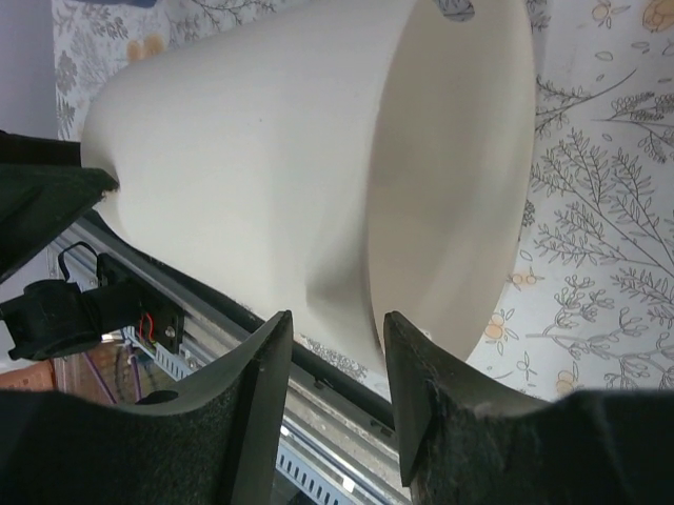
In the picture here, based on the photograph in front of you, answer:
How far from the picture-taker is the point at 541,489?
36mm

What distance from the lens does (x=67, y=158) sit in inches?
11.32

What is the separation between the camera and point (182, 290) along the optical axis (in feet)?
1.748

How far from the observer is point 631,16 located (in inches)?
8.65

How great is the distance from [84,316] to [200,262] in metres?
0.369

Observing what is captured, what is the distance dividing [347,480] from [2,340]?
1.289ft

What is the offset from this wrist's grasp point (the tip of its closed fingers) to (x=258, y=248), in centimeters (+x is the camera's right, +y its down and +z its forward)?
(-3.2, -2.2, 1.6)

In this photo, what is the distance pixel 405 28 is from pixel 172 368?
1.831 feet

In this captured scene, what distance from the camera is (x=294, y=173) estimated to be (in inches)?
5.52

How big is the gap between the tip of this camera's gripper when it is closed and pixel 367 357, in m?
0.021

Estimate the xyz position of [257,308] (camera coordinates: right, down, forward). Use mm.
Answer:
(-38, 23, 186)

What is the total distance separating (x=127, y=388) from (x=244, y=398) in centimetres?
70.1

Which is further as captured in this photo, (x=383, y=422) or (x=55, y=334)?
(x=55, y=334)

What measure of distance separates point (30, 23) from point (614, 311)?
79.4cm

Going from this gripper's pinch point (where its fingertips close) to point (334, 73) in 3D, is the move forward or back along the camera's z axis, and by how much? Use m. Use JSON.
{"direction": "back", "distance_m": 0.021}

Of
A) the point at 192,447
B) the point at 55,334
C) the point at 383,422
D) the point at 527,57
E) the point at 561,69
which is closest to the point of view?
the point at 192,447

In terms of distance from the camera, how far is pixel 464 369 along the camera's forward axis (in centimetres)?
8.1

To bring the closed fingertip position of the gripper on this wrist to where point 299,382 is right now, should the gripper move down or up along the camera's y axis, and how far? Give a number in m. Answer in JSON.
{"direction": "down", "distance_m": 0.112}

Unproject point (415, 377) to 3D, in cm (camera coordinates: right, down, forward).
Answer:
(1.5, 2.3, 8.0)

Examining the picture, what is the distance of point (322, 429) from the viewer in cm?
42.2

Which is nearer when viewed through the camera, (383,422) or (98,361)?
(383,422)

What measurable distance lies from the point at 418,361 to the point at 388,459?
1.106ft

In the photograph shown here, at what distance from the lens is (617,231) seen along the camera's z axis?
0.243 meters

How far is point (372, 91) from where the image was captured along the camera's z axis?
119mm

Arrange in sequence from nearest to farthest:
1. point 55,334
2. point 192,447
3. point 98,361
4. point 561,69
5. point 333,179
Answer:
point 192,447 < point 333,179 < point 561,69 < point 55,334 < point 98,361

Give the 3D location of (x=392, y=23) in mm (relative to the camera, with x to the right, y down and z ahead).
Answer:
(15, -70, 122)

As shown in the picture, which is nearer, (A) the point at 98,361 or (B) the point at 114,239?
(B) the point at 114,239
